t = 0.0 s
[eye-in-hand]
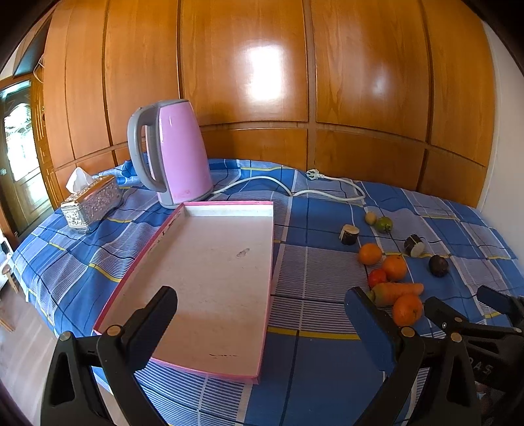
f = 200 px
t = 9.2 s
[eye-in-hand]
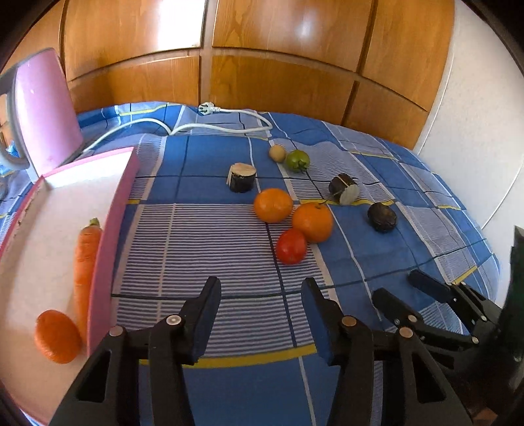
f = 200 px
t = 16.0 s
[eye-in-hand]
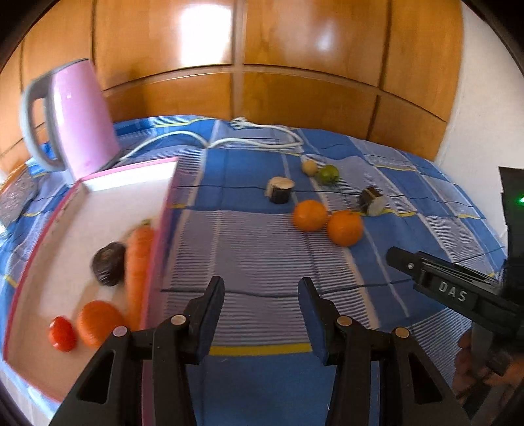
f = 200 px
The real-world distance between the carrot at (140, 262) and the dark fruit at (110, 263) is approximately 35 mm.
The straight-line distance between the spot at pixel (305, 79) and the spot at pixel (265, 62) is 103 mm.
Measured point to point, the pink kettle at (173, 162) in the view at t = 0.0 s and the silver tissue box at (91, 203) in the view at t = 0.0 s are 260 mm apart.
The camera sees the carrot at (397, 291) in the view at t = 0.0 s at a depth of 191 mm.
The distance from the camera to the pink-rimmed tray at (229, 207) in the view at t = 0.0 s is 377 mm.
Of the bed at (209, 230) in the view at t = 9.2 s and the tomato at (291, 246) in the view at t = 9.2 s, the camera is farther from the bed.
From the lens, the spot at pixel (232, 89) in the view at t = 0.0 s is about 463 mm away.
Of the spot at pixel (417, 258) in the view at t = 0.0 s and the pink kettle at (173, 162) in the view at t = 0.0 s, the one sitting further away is the pink kettle at (173, 162) in the view at t = 0.0 s.
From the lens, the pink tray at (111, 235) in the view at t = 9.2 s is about 131 mm away.
